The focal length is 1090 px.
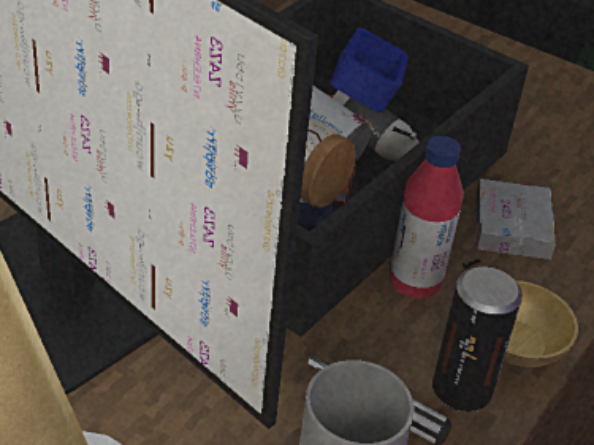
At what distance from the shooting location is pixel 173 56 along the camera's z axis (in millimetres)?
716

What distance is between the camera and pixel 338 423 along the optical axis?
93.7cm

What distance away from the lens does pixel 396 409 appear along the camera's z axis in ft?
2.928

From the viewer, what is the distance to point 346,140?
102.4 centimetres

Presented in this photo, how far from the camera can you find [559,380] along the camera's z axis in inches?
40.37

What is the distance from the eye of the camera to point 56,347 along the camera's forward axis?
986 mm

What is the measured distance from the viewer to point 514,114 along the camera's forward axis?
1227mm

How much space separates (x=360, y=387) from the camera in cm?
90.5

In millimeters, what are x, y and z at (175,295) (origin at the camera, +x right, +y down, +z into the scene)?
(-97, 58, 866)

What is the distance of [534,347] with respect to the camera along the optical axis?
1047 millimetres
